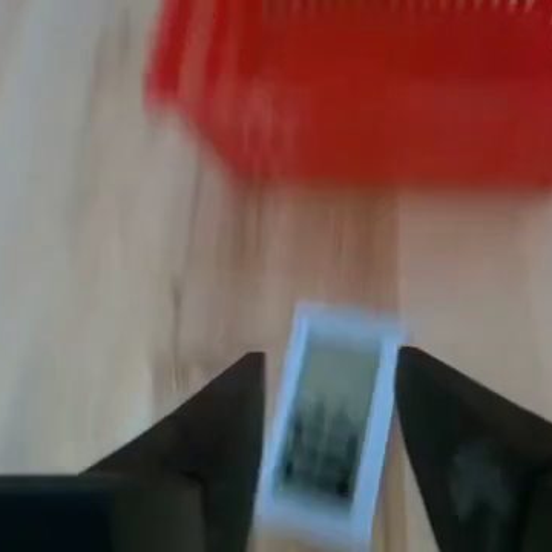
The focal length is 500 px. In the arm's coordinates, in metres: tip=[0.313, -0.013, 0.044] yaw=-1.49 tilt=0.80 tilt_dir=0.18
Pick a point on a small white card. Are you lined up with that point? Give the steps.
Small white card: pixel (328, 422)
Where the gripper would land if lowered vertically: (340, 405)
Offset right in the picture ≈ -0.003 m
Offset up in the picture ≈ -0.005 m
Picture right, in the arm's axes = (cos(yaw), sin(yaw)) = (cos(-1.49), sin(-1.49)) = (0.081, -0.997)
Picture up, in the arm's axes = (-sin(yaw), cos(yaw)) = (0.997, 0.081)
Move = offset right · picture right + offset up · picture up = -0.003 · (0.081, -0.997) + (-0.005) · (0.997, 0.081) = (-0.005, 0.003) m
New position = tip + move = (0.313, -0.013) + (-0.005, 0.003) = (0.308, -0.010) m
Distance to move = √((-0.005)² + 0.003²) = 0.006 m
Lined up (within 0.02 m)? 0.006 < 0.02, so yes
